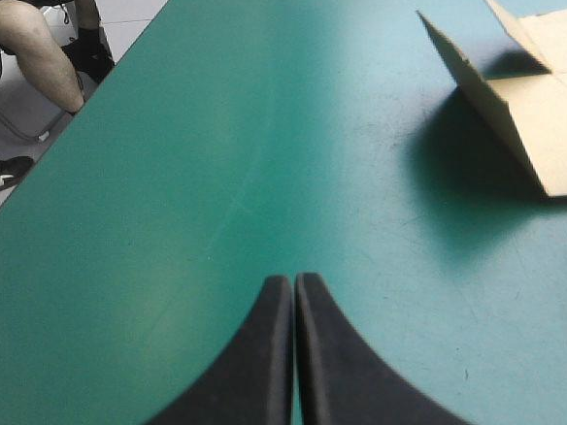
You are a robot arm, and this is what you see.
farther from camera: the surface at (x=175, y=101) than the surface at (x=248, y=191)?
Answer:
yes
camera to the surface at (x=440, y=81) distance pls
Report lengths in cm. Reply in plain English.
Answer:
About 44.9 centimeters.
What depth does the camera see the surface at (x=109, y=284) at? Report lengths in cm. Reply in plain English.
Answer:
30.0 centimeters.
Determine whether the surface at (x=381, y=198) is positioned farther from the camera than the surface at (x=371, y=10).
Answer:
no
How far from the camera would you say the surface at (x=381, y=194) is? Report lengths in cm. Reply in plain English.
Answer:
The surface at (x=381, y=194) sits about 34.8 centimeters away.
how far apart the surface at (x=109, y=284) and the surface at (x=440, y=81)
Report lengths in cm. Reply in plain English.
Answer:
Roughly 34.0 centimeters.
